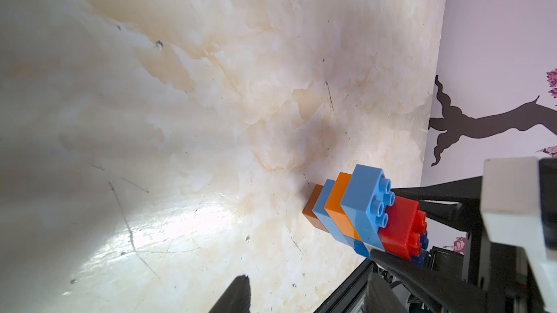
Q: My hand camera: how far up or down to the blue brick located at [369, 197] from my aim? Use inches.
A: Up by 0.1 in.
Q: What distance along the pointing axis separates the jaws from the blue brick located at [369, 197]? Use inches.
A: 2.2 in.
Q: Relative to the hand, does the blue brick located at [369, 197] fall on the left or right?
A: Right.
